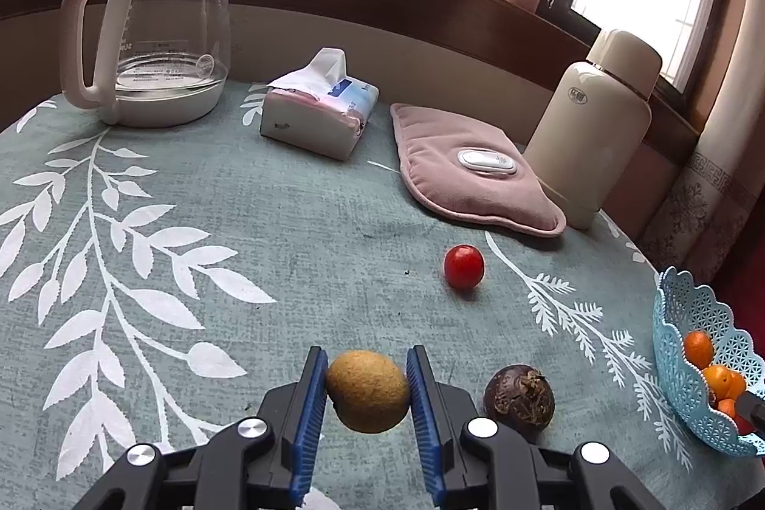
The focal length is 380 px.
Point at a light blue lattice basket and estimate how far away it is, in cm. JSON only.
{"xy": [686, 306], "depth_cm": 29.0}
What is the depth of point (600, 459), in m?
0.062
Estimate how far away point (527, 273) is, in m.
0.283
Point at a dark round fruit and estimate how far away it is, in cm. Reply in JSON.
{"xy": [517, 399], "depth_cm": 17.0}
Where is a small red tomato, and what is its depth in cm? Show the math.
Pixel: (463, 262)
Edges: (463, 245), (463, 290)
Size in the image = 290 - 245 = 45 px
Actual size ~ 3.0 cm
Depth = focal length * actual size / size in the image = 380 * 3.0 / 45 = 25.3 cm
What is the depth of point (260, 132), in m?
0.337
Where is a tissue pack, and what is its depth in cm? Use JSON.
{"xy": [315, 108], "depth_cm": 31.5}
